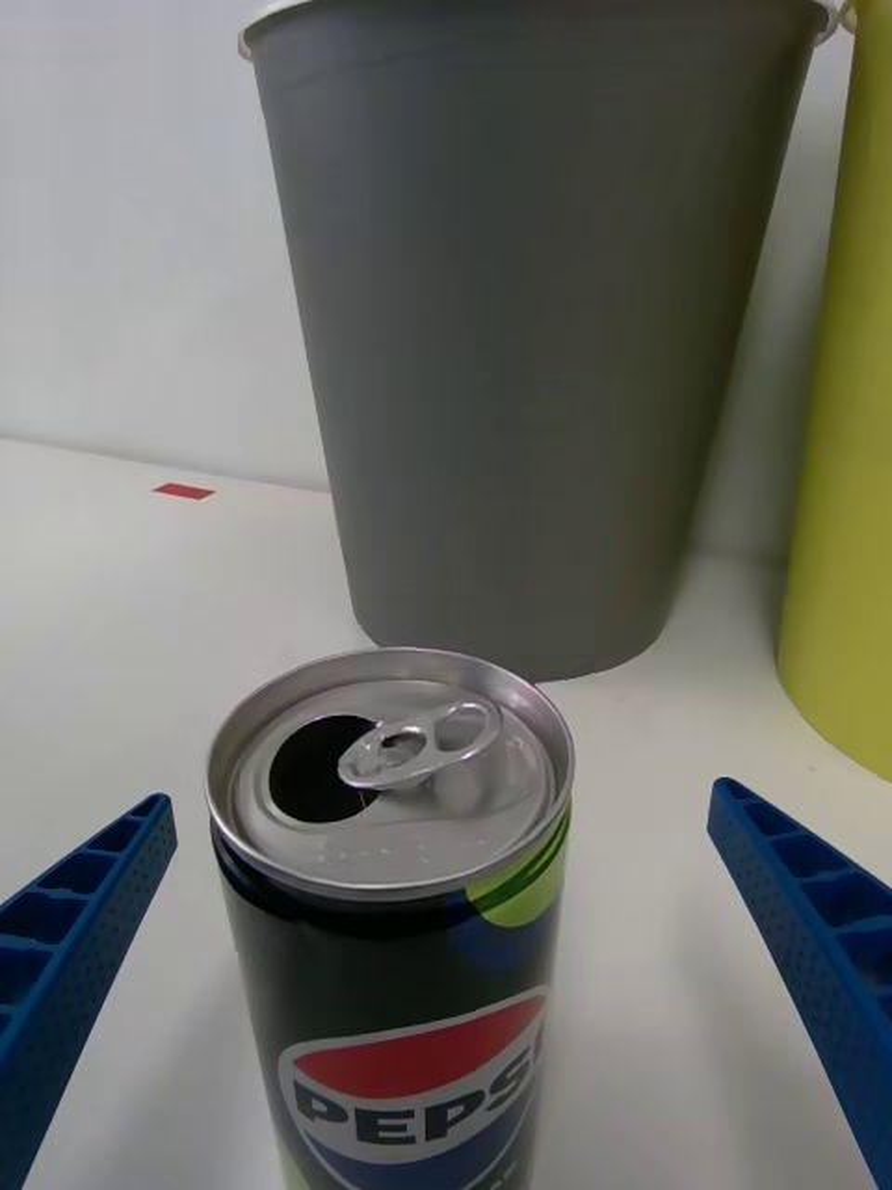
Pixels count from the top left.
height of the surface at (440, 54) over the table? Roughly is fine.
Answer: roughly 21 cm
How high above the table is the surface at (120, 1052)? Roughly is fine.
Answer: roughly 0 cm
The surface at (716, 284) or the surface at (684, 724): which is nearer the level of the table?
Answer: the surface at (684, 724)
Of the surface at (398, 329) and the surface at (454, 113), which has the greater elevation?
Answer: the surface at (454, 113)
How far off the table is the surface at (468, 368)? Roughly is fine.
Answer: roughly 13 cm
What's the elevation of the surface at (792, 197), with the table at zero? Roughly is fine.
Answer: roughly 18 cm
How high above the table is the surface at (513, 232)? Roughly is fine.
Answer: roughly 17 cm
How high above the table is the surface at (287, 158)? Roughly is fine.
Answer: roughly 19 cm
